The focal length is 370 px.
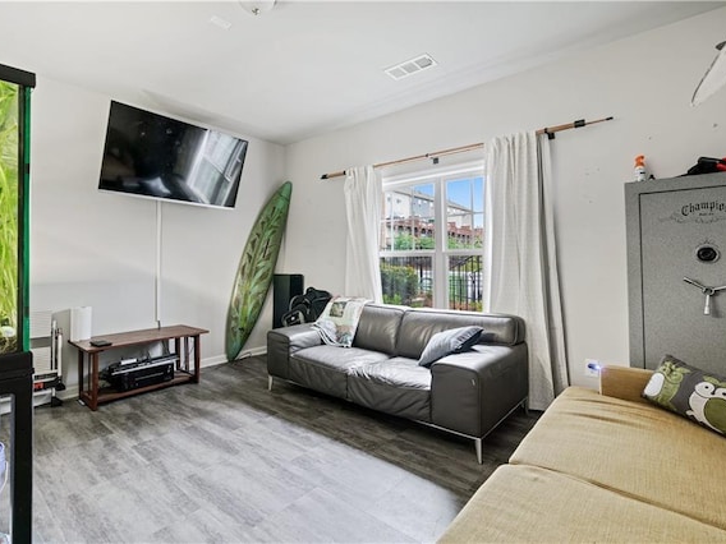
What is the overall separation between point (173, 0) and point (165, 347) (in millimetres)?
3062

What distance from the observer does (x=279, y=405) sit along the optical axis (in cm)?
305

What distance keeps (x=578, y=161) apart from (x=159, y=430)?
3.63 m

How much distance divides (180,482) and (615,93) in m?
3.75

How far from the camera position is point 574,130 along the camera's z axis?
9.40ft

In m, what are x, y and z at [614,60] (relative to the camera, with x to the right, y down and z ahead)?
(1.79, -1.51, 2.71)

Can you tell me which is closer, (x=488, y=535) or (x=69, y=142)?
(x=488, y=535)

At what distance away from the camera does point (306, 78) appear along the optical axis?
3197mm

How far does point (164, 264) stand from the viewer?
12.6 feet

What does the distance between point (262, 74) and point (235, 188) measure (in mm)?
1383

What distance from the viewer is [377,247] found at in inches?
156

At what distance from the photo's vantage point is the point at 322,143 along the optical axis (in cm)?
455

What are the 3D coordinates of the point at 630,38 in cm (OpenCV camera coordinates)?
(187, -163, 265)

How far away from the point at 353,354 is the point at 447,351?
869 mm

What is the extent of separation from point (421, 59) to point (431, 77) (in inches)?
12.3

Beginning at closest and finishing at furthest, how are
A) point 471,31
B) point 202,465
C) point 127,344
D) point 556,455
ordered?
point 556,455, point 202,465, point 471,31, point 127,344

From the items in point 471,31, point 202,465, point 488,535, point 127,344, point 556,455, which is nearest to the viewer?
point 488,535

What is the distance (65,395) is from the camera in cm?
318

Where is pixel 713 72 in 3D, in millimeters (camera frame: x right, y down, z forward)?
(1083, -619, 1177)

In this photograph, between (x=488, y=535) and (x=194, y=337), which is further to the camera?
(x=194, y=337)

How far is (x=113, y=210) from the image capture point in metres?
3.48

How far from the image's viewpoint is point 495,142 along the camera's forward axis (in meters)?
3.13

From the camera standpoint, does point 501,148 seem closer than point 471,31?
No
